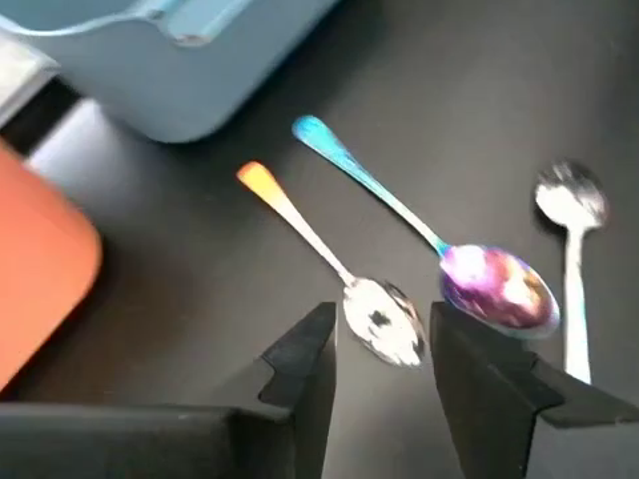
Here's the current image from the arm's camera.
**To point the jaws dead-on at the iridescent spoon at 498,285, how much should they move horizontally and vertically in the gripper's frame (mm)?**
right: 68, then down: 38

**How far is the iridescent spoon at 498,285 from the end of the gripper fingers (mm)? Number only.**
127

